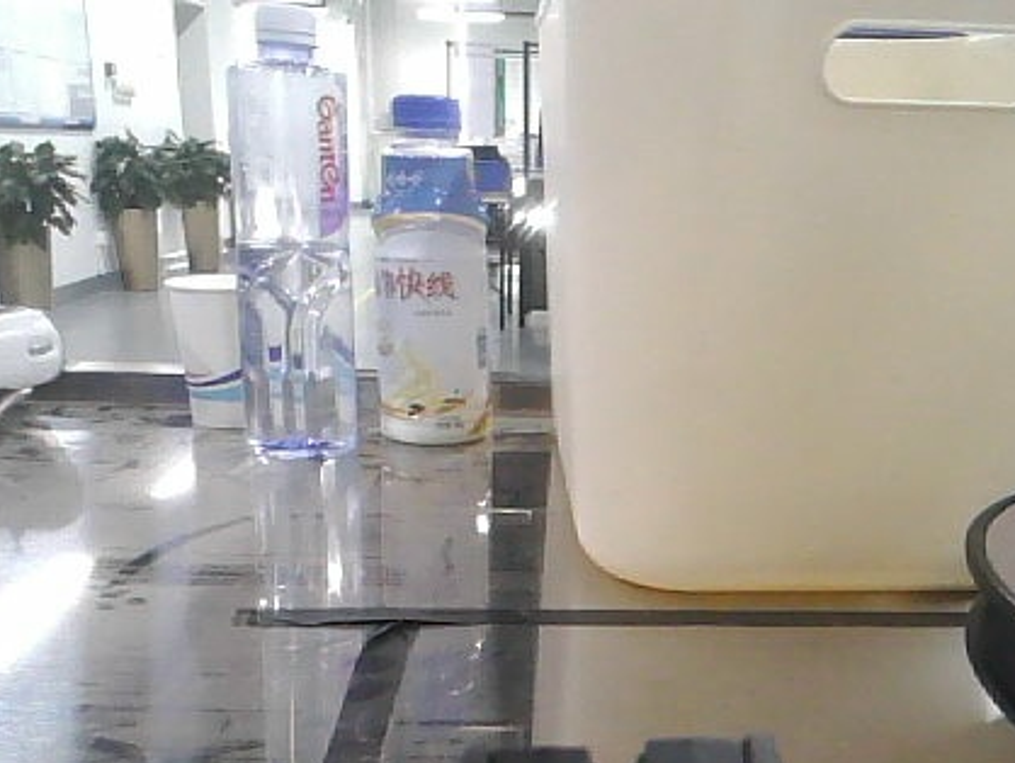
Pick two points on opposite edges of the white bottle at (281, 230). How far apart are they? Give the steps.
Physical size ≈ 5.5 cm
Opposite edges: (237, 232), (347, 228)
Size in pixels = √((347 - 237)² + (232 - 228)²) = 110 px
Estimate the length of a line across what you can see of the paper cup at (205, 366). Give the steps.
Physical size ≈ 8.5 cm
Opposite edges: (201, 276), (209, 427)
Size in pixels = √((209 - 201)² + (427 - 276)²) = 151 px
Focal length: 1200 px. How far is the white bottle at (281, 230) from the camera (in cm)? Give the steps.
Distance from the camera = focal length × physical size / size in pixels = 1200 × 5.5 / 110 = 60.0 cm
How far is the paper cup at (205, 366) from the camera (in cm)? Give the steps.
Distance from the camera = focal length × physical size / size in pixels = 1200 × 8.5 / 151 = 67.5 cm
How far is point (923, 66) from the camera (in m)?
0.40
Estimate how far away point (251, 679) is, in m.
0.38
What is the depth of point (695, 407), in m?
0.43
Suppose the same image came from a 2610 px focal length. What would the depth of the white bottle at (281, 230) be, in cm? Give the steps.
Distance from the camera = focal length × physical size / size in pixels = 2610 × 5.5 / 110 = 130.5 cm
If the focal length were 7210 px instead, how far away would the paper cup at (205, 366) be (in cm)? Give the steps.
Distance from the camera = focal length × physical size / size in pixels = 7210 × 8.5 / 151 = 405.9 cm
